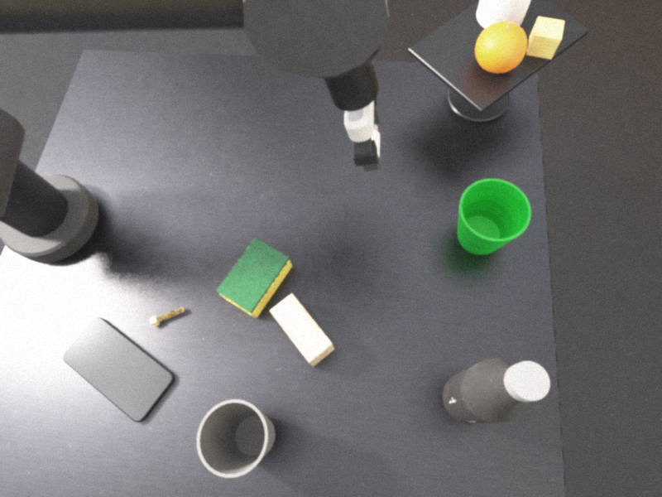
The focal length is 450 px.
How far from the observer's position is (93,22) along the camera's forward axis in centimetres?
32.8

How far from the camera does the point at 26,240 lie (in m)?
0.651

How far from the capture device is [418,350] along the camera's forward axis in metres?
0.593

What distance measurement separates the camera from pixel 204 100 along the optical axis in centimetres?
76.9

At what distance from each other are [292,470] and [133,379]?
239 mm

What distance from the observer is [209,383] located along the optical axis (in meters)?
0.595

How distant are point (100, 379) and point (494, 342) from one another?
523mm

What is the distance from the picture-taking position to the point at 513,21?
608 mm

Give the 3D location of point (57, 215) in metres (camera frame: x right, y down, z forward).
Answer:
(-0.392, -0.047, 0.645)

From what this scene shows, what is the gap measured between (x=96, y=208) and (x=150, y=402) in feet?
1.022

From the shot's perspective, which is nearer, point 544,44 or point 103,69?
point 544,44

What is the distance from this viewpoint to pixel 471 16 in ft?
2.096

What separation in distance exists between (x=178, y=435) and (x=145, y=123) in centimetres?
49.9

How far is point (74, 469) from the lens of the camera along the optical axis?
0.567m

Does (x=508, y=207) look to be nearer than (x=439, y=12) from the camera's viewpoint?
Yes

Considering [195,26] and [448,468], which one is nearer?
[195,26]

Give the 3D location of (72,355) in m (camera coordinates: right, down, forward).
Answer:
(-0.352, 0.146, 0.612)

